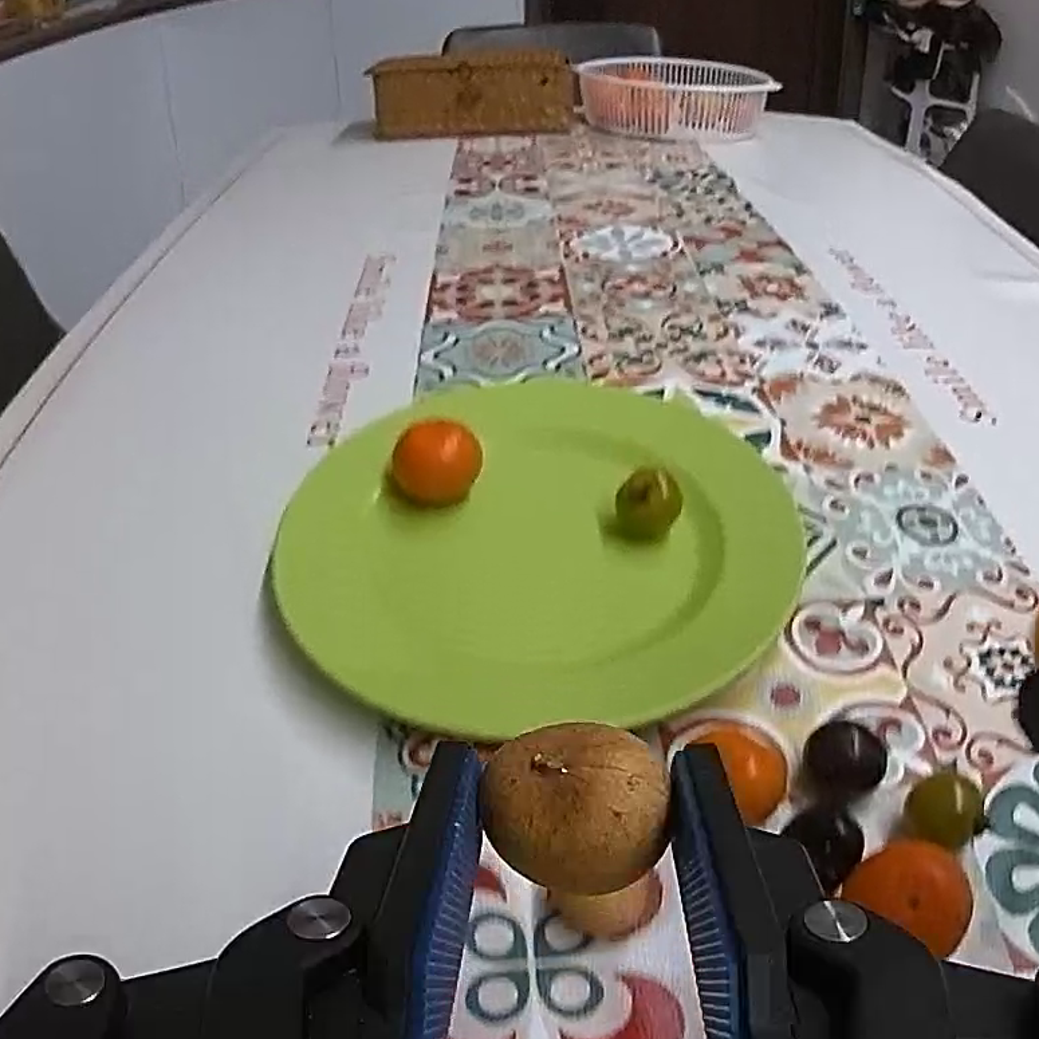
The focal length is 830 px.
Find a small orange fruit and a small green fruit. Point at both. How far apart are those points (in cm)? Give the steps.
Small orange fruit: pixel (436, 461), depth ≈ 35.5 cm
Small green fruit: pixel (649, 500), depth ≈ 34.4 cm
Offset in the image plane ≈ 9.3 cm
Depth offset = 35.5 - 34.4 = 1.1 cm
Total distance = √(offset in the image plane² + depth offset²) = √(9.3² + 1.1²) = 9.4 cm
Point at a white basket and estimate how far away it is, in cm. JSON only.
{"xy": [675, 94], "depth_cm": 90.3}
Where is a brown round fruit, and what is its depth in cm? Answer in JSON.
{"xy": [577, 802], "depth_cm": 10.4}
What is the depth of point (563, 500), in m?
0.38
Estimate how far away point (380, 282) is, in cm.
58.9
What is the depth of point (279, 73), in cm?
163.7
